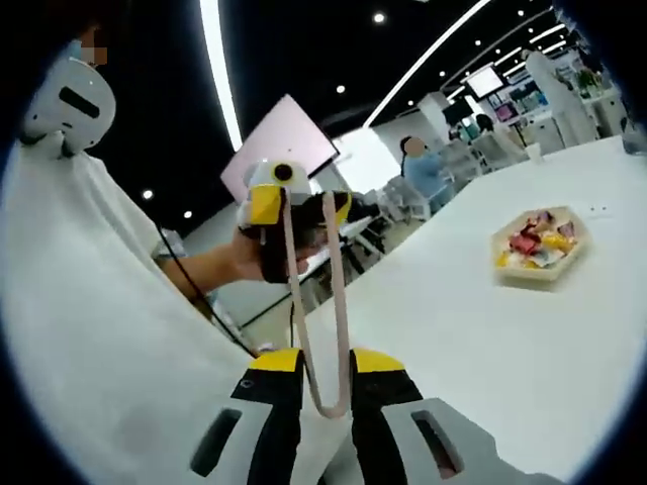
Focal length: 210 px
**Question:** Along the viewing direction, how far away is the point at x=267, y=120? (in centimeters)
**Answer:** It's 77.7 cm away.

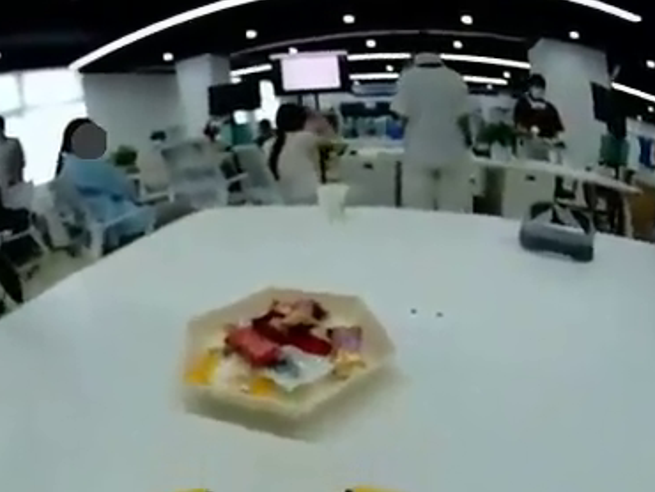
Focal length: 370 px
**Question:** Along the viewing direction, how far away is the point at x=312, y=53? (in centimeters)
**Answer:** It's 272.1 cm away.

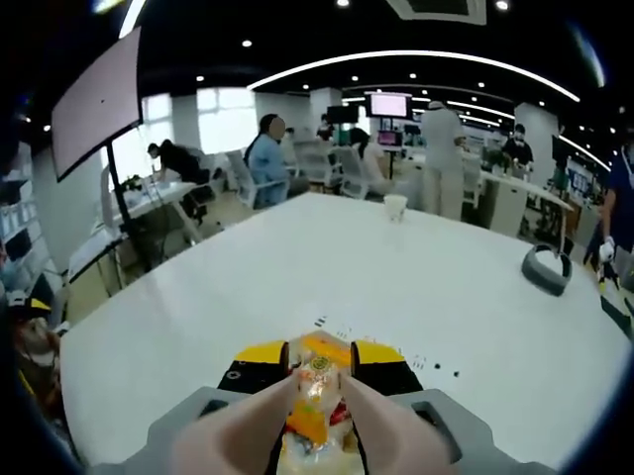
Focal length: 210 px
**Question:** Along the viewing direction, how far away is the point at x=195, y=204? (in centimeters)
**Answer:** It's 194.0 cm away.

